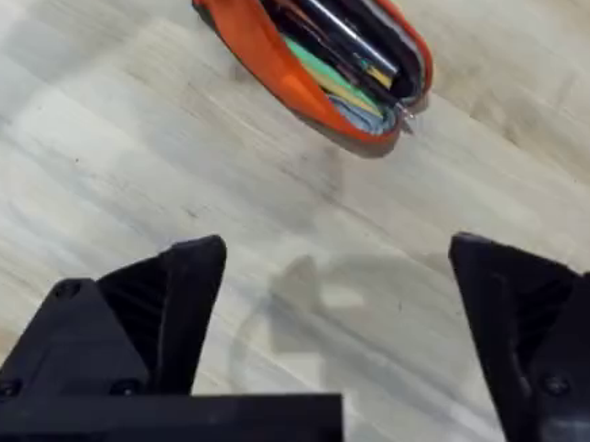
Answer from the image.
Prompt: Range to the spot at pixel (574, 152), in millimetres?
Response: 433 mm

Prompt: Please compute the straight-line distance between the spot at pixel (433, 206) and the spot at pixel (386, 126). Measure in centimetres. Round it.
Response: 9 cm

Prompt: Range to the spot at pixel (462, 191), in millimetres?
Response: 437 mm

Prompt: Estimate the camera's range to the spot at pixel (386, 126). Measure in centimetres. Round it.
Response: 40 cm

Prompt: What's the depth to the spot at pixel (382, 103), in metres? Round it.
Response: 0.41 m

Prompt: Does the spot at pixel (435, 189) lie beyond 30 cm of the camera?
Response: Yes

